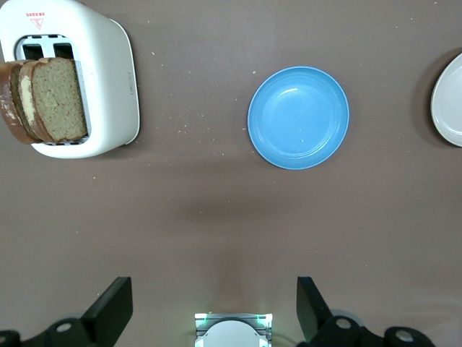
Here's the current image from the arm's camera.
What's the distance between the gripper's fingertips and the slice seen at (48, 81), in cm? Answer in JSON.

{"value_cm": 34.4}

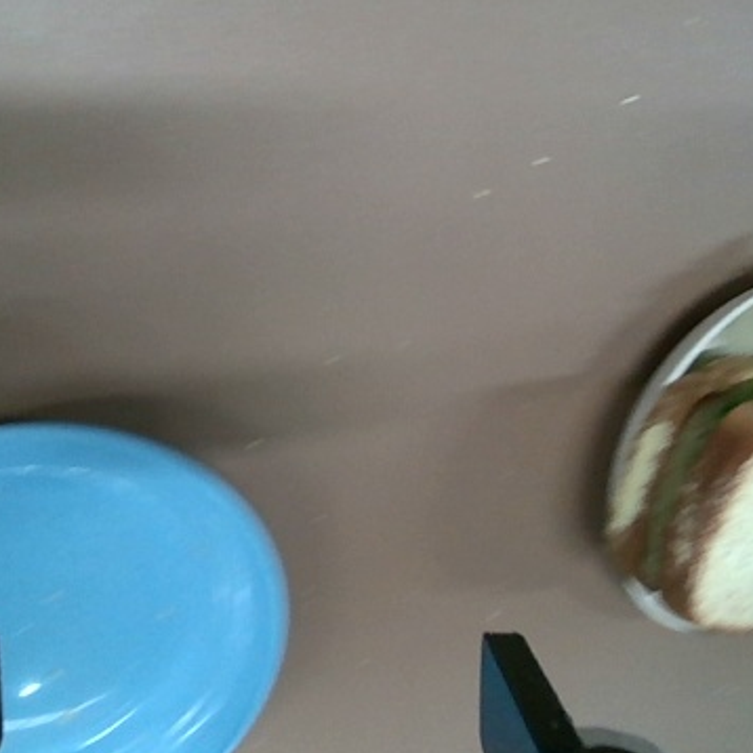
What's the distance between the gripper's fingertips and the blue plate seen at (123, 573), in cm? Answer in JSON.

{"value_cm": 17.1}

